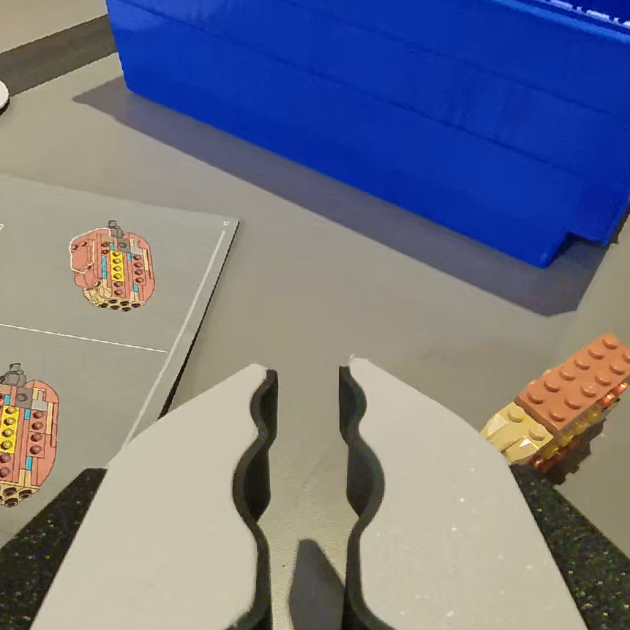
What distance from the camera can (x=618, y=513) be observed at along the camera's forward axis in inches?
7.65

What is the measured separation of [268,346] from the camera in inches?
9.35

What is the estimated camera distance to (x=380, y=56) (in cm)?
27.2

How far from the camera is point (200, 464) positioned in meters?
0.09

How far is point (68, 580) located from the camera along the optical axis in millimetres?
71

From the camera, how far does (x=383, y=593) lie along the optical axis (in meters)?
0.07

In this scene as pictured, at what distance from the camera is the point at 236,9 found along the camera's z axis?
0.30 meters

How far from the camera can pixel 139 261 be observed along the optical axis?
0.27 m
